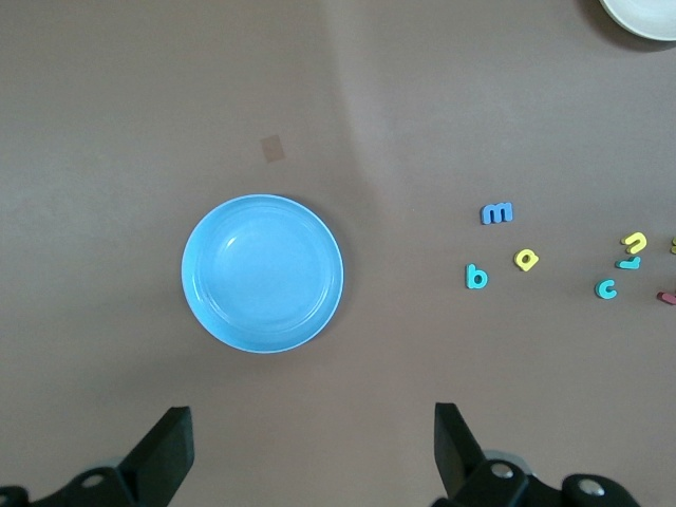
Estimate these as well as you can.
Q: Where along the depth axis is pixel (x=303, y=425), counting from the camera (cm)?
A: Its depth is about 55.4 centimeters.
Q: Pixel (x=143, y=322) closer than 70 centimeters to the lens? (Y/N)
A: Y
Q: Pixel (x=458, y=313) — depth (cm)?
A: I'd say 53.3 centimeters.
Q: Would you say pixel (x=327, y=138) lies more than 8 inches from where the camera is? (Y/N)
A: Y
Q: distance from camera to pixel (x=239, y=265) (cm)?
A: Somewhere near 51.7 centimeters.
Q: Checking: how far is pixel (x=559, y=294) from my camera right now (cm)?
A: That's 53.1 centimeters.
